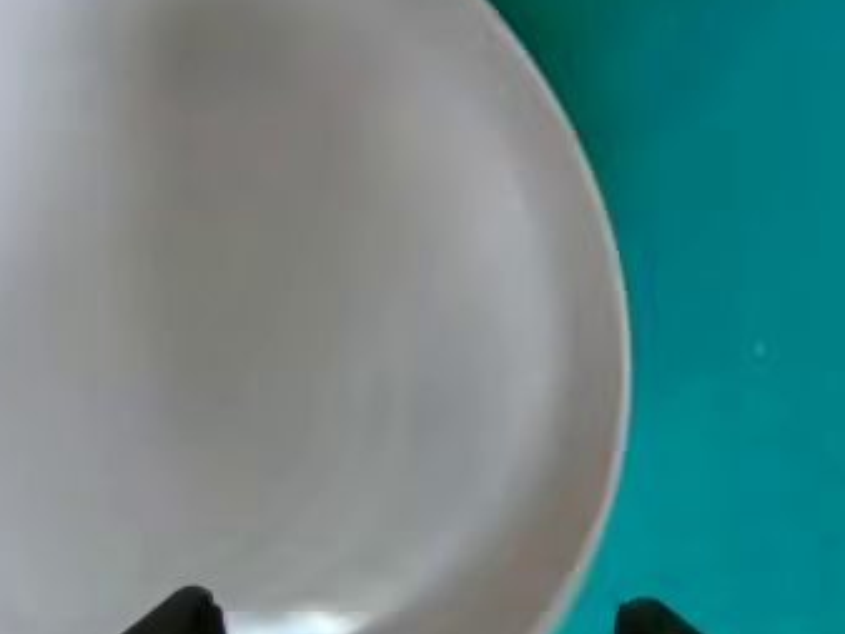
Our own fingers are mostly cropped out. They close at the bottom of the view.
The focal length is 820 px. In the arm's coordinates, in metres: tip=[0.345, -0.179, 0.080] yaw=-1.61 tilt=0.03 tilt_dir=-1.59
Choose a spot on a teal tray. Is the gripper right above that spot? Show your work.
Teal tray: pixel (783, 36)
Spot straight below the gripper: (408, 360)
Gap right in the picture ≈ 0.066 m
Gap up in the picture ≈ 0.059 m
Picture right, in the arm's axes = (cos(yaw), sin(yaw)) = (cos(-1.61), sin(-1.61)) = (-0.039, -0.999)
Picture up, in the arm's axes = (-sin(yaw), cos(yaw)) = (0.999, -0.039)
Move = gap right * picture right + gap up * picture up = 0.066 * (-0.039, -0.999) + 0.059 * (0.999, -0.039) = (0.056, -0.068) m
Goal = tip + move = (0.345, -0.179) + (0.056, -0.068) = (0.401, -0.247) m
Length of the move = sqrt(0.056^2 + (-0.068)^2) = 0.088 m
Lined up (within 0.02 m)? 0.088 >= 0.02, so no
